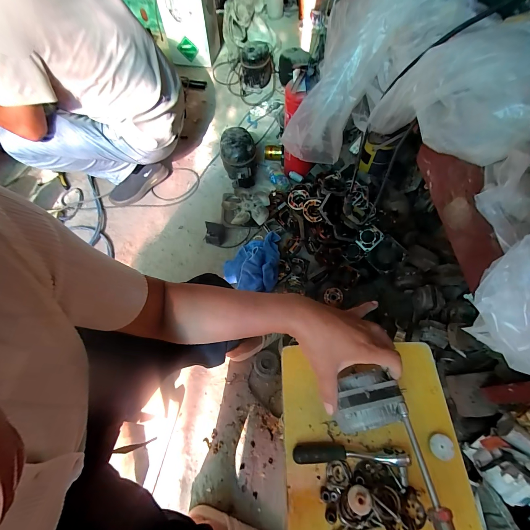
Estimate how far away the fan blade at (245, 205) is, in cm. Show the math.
Opposite edges: (221, 204), (269, 204)
Physical size across the line of sight ≈ 19.2 cm
Apparent size = 269 − 221 = 48 px
Focal length ≈ 270 px
Depth = focal length × physical size / apparent size = 270 × 19.2 / 48 = 108.0 cm
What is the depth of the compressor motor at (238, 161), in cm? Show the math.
Opposite edges: (238, 126), (238, 187)
Physical size across the line of sight ≈ 25.6 cm
Apparent size = 187 − 126 = 61 px
Depth = focal length × physical size / apparent size = 270 × 25.6 / 61 = 113.3 cm
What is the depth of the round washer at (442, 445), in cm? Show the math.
Opposite edges: (442, 433), (442, 461)
Physical size across the line of sight ≈ 3.7 cm
Apparent size = 461 − 433 = 28 px
Depth = focal length × physical size / apparent size = 270 × 3.7 / 28 = 35.7 cm
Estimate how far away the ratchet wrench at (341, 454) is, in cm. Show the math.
Opposite edges: (292, 449), (407, 472)
Physical size across the line of sight ≈ 15.4 cm
Apparent size = √((407 − 292)² + (472 − 449)²) = 117 px
Depth = focal length × physical size / apparent size = 270 × 15.4 / 117 = 35.5 cm
